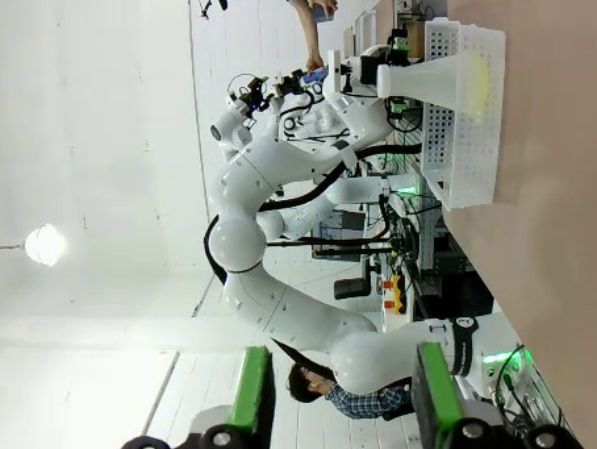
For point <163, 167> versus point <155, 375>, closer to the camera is point <155, 375>.
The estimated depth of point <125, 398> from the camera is 3.01 m.
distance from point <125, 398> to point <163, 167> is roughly 2.11 m
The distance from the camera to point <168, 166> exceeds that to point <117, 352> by 0.79 m.
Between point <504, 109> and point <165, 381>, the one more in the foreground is point <504, 109>.
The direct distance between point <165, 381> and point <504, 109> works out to 3.12 m.
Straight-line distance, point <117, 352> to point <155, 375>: 0.45 m.
